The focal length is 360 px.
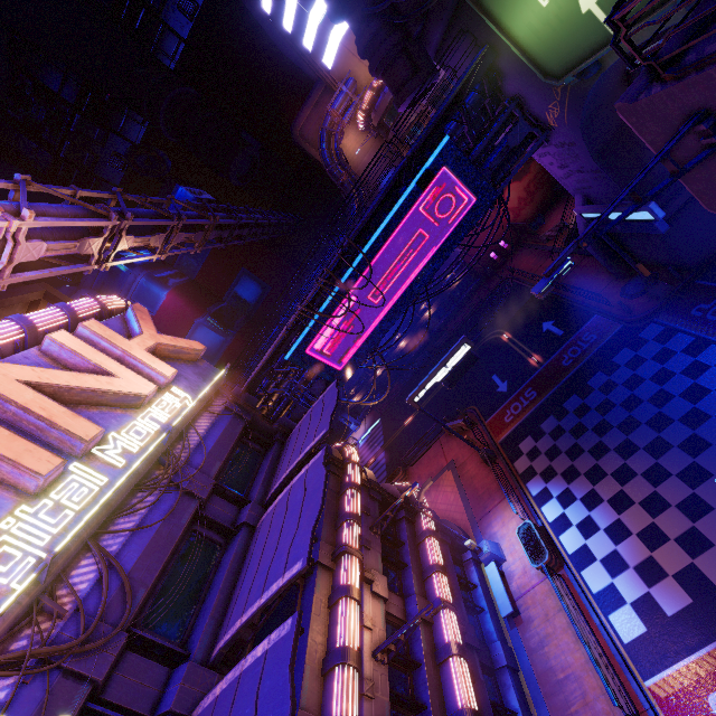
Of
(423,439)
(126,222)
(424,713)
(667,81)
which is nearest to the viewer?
(667,81)

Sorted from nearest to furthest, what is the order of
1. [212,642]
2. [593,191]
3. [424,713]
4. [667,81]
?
[667,81] → [212,642] → [424,713] → [593,191]

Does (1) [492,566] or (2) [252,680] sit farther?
(1) [492,566]

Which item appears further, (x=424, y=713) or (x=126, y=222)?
(x=126, y=222)

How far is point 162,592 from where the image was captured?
9.72 meters

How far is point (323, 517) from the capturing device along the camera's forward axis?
14766 millimetres

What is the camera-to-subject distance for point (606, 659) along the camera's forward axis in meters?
12.6

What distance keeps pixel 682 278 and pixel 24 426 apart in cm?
2861

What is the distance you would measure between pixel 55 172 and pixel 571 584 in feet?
271

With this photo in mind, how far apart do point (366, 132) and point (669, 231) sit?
3781cm

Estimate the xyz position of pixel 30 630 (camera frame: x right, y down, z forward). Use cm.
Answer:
(-635, 528, 695)

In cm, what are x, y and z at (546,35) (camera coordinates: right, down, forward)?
(643, -1100, 1220)

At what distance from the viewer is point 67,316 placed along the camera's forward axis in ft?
44.0

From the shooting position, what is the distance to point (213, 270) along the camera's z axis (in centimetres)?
5438

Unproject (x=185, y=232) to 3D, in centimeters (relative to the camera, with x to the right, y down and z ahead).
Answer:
(-1092, -795, 2261)

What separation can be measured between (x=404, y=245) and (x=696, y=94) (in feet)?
47.6

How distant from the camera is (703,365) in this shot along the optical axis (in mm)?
16094

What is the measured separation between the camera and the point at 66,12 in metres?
47.2

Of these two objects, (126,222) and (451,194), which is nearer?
(126,222)

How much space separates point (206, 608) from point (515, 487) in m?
17.1

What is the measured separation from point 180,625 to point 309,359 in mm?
13916

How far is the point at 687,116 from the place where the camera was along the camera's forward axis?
5.34 meters

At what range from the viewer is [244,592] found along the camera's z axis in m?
9.01
